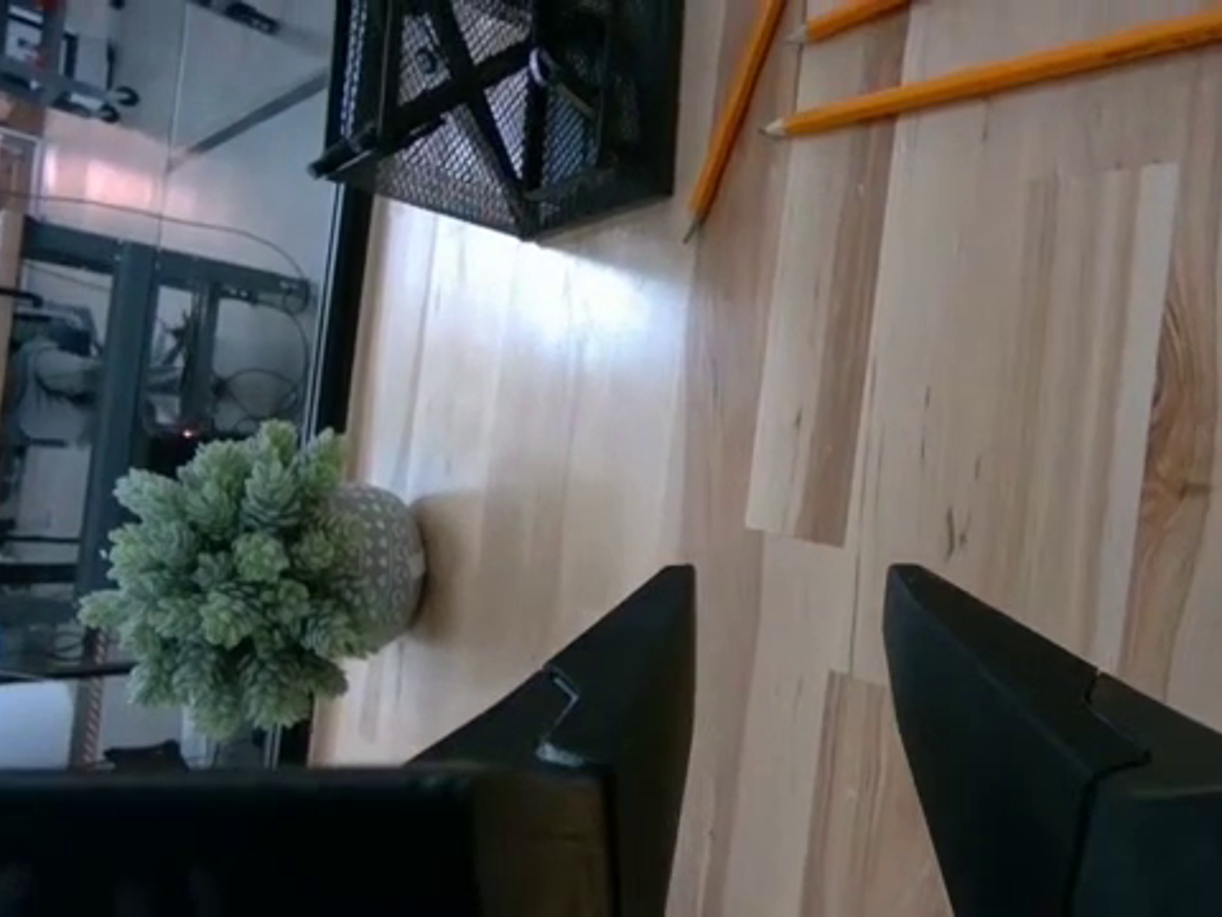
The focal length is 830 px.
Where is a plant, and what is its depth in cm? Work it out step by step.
Pixel: (235, 607)
Edge pixels: (84, 623), (353, 554)
Apparent span = sqrt((353 - 84)^2 + (623 - 554)^2) = 278 px
Actual span ≈ 12.0 cm
Distance = focal length * actual span / apparent span = 830 * 12.0 / 278 = 35.8 cm
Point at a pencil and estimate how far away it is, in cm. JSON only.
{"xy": [757, 52], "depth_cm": 30.2}
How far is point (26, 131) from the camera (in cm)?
339.2
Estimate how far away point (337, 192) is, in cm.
54.9
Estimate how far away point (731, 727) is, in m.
0.287
